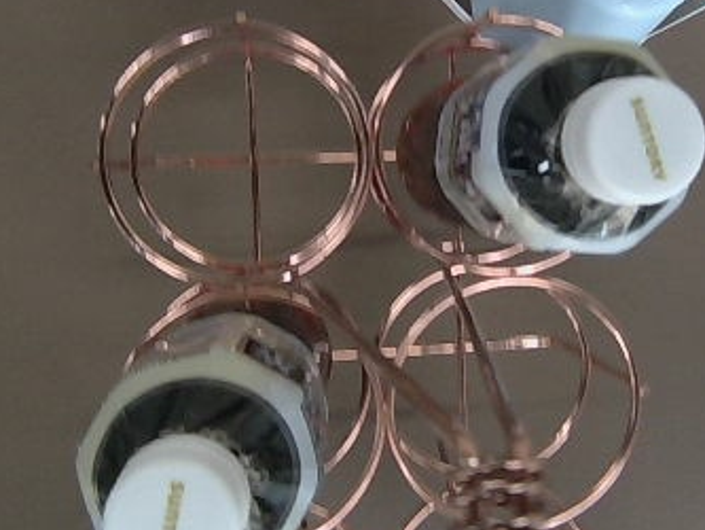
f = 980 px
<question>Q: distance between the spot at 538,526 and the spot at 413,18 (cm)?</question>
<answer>30.4 cm.</answer>
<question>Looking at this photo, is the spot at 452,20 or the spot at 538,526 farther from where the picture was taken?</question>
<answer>The spot at 452,20.</answer>
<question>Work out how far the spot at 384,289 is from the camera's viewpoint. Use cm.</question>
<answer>51.1 cm.</answer>
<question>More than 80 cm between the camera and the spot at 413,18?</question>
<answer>No.</answer>
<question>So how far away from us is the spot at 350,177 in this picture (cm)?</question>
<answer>50.6 cm.</answer>
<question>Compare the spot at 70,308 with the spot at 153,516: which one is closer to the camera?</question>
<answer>The spot at 153,516.</answer>
